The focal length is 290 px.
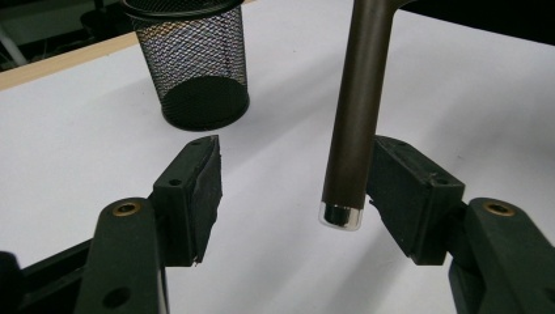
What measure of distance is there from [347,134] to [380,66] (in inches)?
1.45

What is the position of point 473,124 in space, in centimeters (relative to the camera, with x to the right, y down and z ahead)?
(17.7, -2.9, 25.5)

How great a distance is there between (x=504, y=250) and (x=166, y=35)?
0.670 feet

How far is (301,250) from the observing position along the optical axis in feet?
0.566

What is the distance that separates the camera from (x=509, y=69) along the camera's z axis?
1.060 feet

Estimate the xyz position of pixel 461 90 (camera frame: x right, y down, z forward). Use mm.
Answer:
(191, -69, 293)

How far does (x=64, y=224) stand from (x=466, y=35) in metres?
0.495

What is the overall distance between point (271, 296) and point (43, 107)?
0.282 metres

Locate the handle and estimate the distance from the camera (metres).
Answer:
(356, 111), 0.103 metres

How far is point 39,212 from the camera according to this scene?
190 mm

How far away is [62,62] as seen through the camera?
1.235ft

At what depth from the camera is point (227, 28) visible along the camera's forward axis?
0.201 metres

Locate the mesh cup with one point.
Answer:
[193, 59]

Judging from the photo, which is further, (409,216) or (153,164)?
(153,164)

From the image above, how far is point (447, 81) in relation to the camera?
0.305 metres

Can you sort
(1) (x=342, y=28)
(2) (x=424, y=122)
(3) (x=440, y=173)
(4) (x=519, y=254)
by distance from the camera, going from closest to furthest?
(4) (x=519, y=254) < (3) (x=440, y=173) < (2) (x=424, y=122) < (1) (x=342, y=28)

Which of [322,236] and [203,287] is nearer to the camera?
[203,287]

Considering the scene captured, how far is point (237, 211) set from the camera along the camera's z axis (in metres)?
0.192

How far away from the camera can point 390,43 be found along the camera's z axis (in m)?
0.367
